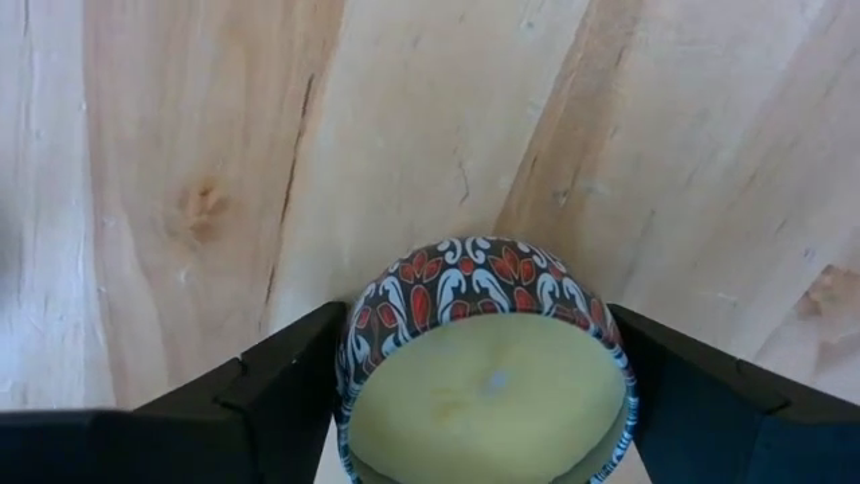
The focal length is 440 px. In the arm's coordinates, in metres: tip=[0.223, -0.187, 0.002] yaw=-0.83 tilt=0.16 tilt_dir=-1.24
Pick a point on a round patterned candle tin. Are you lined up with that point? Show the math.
Round patterned candle tin: at (484, 383)
Going straight down, the gripper lands at: (473, 321)
Gap right in the picture ≈ -0.002 m
Gap up in the picture ≈ -0.002 m
Picture right, in the arm's axes = (cos(yaw), sin(yaw)) = (cos(-0.83), sin(-0.83)) = (0.675, -0.738)
Picture up, in the arm's axes = (-sin(yaw), cos(yaw)) = (0.738, 0.675)
Move = gap right * picture right + gap up * picture up = -0.002 * (0.675, -0.738) + (-0.002) * (0.738, 0.675) = (-0.003, 0.000) m
Goal = tip + move = (0.223, -0.187) + (-0.003, 0.000) = (0.220, -0.187) m
Distance to move = sqrt((-0.003)^2 + 0.000^2) = 0.003 m
Lined up (within 0.02 m)? 0.003 < 0.02, so yes
